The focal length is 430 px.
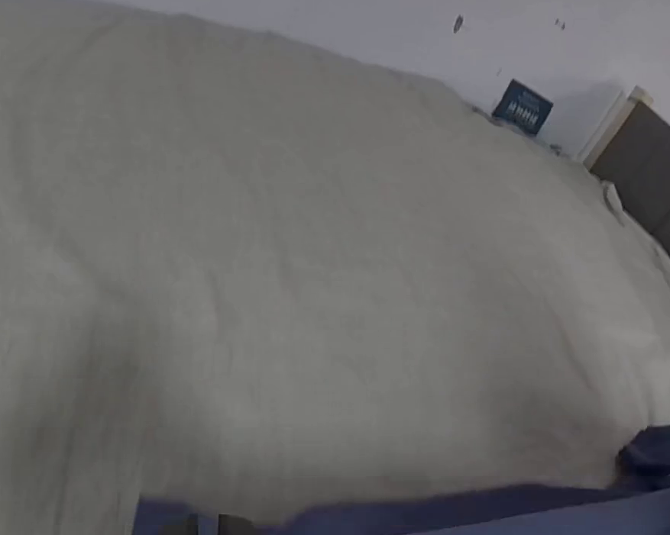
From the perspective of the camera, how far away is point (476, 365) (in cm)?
35.9

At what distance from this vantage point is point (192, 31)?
68.2 centimetres

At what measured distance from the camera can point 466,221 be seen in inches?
20.73

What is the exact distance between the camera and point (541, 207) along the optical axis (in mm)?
714

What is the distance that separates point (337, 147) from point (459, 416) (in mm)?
332

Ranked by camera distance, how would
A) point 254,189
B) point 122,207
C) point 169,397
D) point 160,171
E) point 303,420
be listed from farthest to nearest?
1. point 254,189
2. point 160,171
3. point 122,207
4. point 303,420
5. point 169,397

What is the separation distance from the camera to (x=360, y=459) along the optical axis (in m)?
0.250

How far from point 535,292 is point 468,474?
28.2cm

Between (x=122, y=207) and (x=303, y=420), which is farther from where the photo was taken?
(x=122, y=207)

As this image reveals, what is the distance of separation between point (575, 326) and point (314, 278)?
0.362 m

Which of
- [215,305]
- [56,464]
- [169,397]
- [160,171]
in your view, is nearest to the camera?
[56,464]

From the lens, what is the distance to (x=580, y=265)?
2.067ft

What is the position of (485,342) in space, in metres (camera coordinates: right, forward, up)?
(0.140, 0.385, -0.063)

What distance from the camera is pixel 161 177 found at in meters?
0.342

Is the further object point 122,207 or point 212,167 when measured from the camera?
point 212,167

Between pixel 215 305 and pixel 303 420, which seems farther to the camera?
pixel 215 305

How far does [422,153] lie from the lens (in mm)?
620

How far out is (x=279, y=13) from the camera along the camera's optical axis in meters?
0.891

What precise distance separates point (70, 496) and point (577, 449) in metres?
0.421

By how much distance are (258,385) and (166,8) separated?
92.4 centimetres

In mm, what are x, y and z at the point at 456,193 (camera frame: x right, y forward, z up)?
(164, 572, 99)

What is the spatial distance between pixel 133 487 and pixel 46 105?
38.3 centimetres

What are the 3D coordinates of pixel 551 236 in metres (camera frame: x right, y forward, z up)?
(0.340, 0.641, 0.055)
